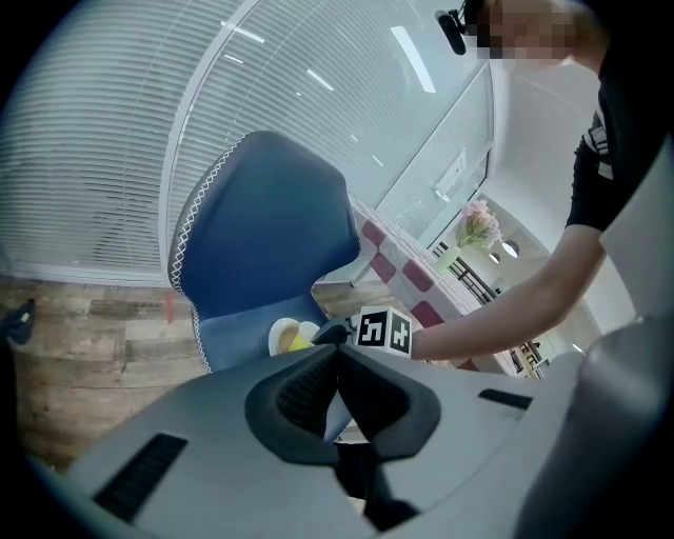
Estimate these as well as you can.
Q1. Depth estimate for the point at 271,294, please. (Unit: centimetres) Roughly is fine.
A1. ~40 centimetres.

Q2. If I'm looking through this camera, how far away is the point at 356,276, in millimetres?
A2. ~1795 millimetres.

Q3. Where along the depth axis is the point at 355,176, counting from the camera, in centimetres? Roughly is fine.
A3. ~81 centimetres.

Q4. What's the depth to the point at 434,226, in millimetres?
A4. ~2015 millimetres.

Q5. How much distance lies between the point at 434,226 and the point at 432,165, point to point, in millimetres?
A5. ~1121 millimetres.

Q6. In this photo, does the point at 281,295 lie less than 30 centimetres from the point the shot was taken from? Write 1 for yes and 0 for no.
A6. 0

